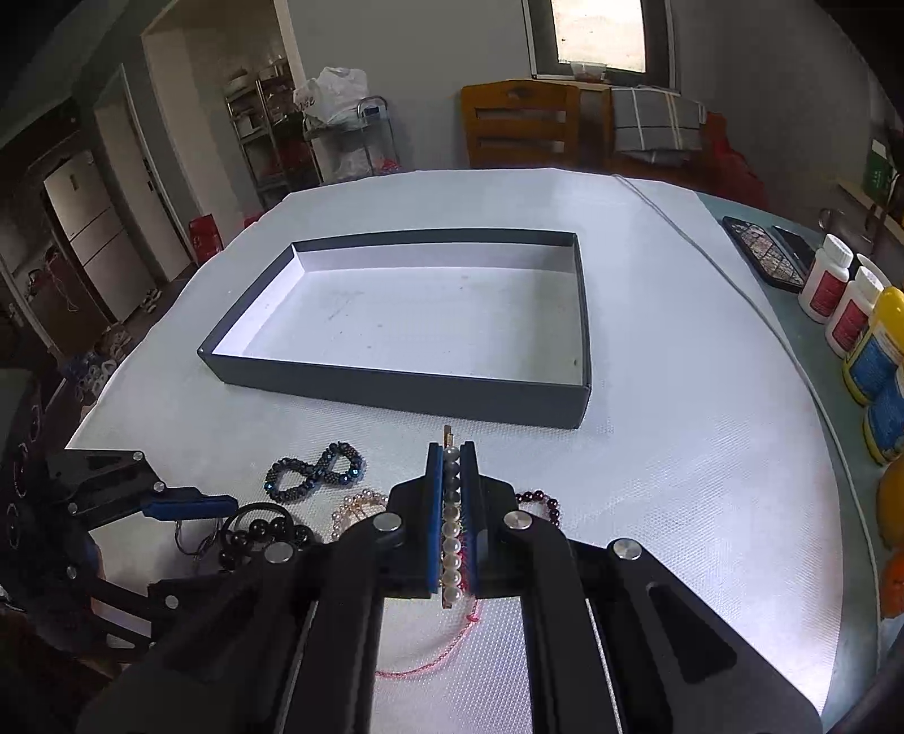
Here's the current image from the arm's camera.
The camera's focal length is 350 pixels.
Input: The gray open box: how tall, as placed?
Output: approx. 4.2 cm
